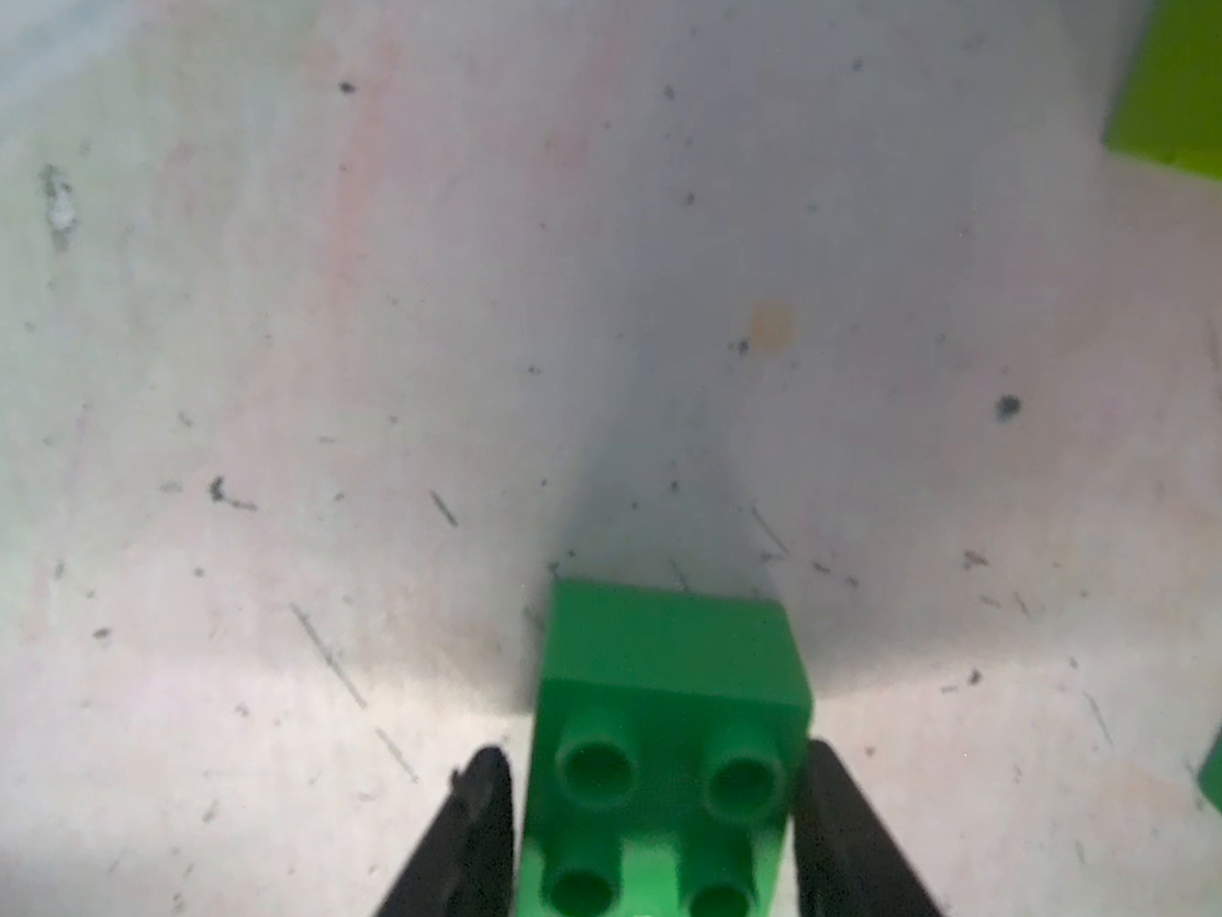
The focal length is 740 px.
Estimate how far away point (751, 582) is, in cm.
10.5
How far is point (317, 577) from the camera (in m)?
0.10
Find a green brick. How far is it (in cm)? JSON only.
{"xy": [672, 689], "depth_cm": 8.2}
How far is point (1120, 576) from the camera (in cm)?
10.5
